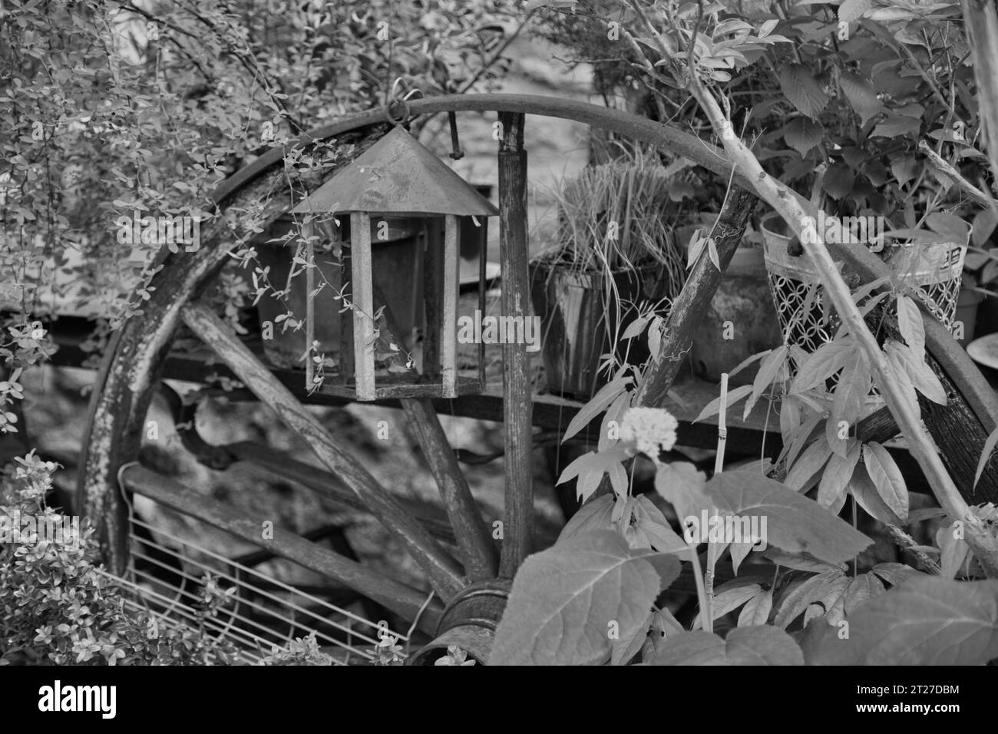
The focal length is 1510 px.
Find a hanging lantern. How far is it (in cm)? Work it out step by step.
Pixel: (369, 315)
Endpoints: (393, 129), (405, 397)
Size in pixels = sqrt((405 - 393)**2 + (397 - 129)**2) = 268 px
Actual size ~ 26.9 cm
Depth = focal length * actual size / size in pixels = 1510 * 26.9 / 268 = 151.6 cm
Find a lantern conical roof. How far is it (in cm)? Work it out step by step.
Pixel: (398, 185)
Endpoints: (302, 201), (497, 211)
Size in pixels = sqrt((497 - 302)**2 + (211 - 201)**2) = 195 px
Actual size ~ 19.4 cm
Depth = focal length * actual size / size in pixels = 1510 * 19.4 / 195 = 150.2 cm
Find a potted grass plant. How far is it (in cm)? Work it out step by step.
Pixel: (605, 271)
Endpoints: (569, 395), (639, 149)
Size in pixels = sqrt((639 - 569)**2 + (395 - 149)**2) = 256 px
Actual size ~ 29.3 cm
Depth = focal length * actual size / size in pixels = 1510 * 29.3 / 256 = 172.8 cm
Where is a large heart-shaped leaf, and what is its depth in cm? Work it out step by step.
Pixel: (579, 601)
Endpoints: (489, 659), (671, 555)
Size in pixels = sqrt((671 - 489)**2 + (659 - 555)**2) = 210 px
Actual size ~ 16.1 cm
Depth = focal length * actual size / size in pixels = 1510 * 16.1 / 210 = 115.8 cm
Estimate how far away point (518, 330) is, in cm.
159.0
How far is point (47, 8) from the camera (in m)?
1.637
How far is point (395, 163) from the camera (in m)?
1.507
